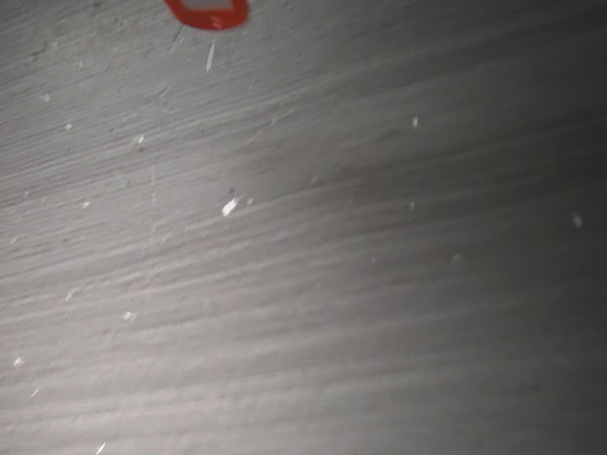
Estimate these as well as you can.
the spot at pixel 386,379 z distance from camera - 19 centimetres
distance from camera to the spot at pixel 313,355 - 19 centimetres
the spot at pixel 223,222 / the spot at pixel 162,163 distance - 3 centimetres
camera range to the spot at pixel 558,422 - 19 centimetres
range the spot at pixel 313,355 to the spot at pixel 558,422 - 8 centimetres
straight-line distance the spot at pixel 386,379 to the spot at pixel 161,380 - 9 centimetres
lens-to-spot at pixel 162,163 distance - 20 centimetres
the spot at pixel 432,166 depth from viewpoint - 19 centimetres
